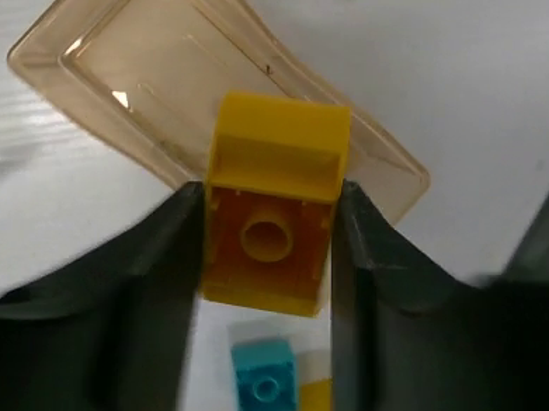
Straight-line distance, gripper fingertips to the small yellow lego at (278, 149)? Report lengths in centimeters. 2.0
